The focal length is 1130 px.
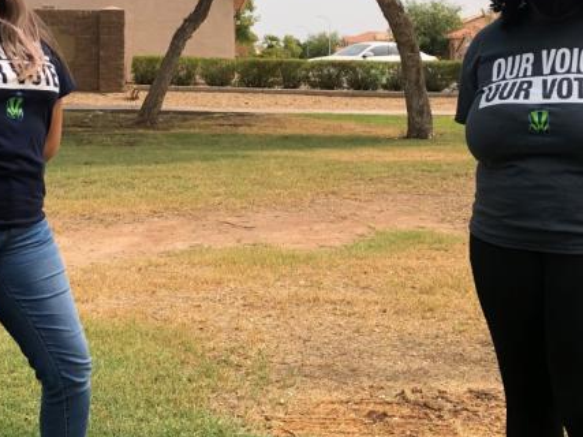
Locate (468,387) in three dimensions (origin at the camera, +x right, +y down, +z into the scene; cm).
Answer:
(80, 76, 517)

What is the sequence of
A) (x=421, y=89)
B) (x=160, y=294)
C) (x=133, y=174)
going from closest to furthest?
1. (x=160, y=294)
2. (x=133, y=174)
3. (x=421, y=89)

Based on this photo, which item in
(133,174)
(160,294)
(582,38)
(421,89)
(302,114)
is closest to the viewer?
(582,38)

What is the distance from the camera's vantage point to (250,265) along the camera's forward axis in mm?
7972

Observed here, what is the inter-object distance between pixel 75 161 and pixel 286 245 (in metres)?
6.35

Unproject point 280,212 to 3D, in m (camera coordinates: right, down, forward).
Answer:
(-0.10, -0.06, 10.71)

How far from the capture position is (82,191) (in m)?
11.6

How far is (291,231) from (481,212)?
6691mm

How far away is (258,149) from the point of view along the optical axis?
17.2 metres

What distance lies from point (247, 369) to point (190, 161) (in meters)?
9.74

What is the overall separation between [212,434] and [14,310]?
1452mm

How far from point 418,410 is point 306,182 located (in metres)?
8.19

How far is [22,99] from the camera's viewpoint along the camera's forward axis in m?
3.03

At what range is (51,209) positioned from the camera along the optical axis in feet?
34.1

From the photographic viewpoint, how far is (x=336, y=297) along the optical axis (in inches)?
277

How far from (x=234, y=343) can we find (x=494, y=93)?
322 centimetres

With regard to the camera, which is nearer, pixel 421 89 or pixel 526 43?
pixel 526 43

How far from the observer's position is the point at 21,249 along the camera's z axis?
3.11 metres

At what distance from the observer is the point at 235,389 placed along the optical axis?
200 inches

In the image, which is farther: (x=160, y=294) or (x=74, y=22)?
(x=74, y=22)

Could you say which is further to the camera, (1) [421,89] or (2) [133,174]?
(1) [421,89]

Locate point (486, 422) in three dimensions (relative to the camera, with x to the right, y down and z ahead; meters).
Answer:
(0.79, 0.83, 4.67)

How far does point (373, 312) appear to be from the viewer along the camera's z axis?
6644 millimetres
